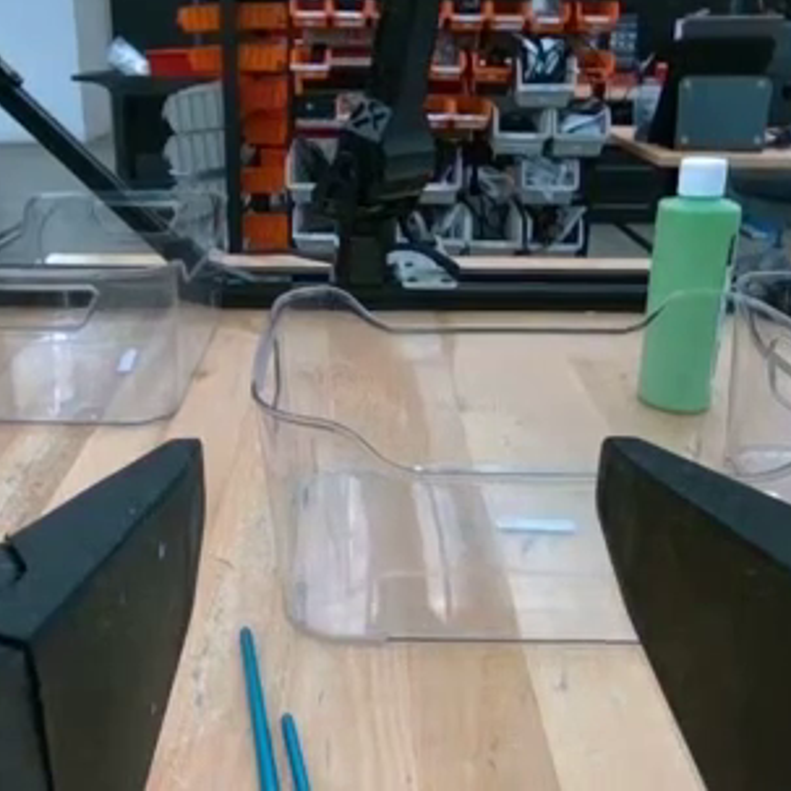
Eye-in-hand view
**Question:** If the green bottle seen at (698,217) were nudged toward the picture's centre line, which way would it travel, left or right?
**Answer:** left

**Question:** If this photo were rotated 180 degrees, would the green bottle seen at (698,217) end up right of centre?
**Answer:** no

